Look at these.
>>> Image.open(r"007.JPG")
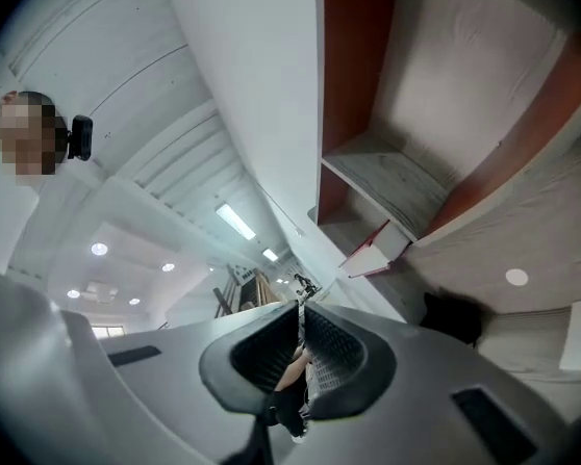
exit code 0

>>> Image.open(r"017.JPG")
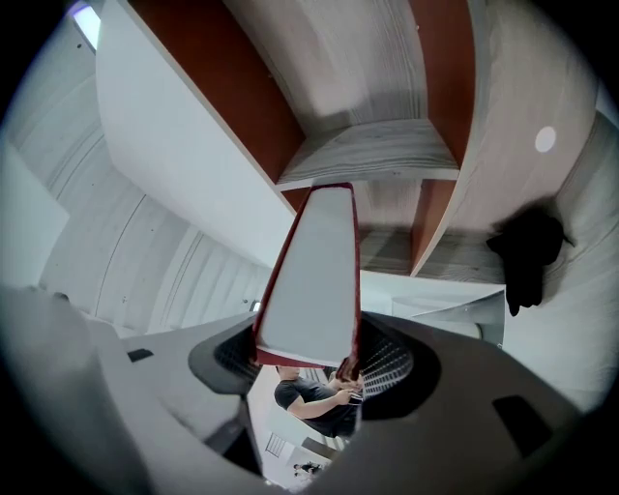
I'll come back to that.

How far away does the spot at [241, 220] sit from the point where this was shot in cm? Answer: 73.0
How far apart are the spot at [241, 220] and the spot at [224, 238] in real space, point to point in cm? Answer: 68.3
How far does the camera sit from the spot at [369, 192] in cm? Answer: 30.7
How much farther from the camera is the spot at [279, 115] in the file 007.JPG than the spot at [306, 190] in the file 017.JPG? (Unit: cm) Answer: 27.7
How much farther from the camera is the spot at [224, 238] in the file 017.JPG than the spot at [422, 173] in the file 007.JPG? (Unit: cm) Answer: 103.1
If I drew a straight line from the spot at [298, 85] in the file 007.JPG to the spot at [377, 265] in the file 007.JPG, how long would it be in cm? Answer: 48.4
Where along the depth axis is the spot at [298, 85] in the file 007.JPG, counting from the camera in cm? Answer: 33.0
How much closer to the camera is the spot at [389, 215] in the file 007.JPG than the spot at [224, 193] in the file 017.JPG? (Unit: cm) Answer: 31.3
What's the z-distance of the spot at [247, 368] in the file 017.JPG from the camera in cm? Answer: 8.0
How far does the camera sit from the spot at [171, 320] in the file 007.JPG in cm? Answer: 247.4
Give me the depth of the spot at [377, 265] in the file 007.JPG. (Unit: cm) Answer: 24.7
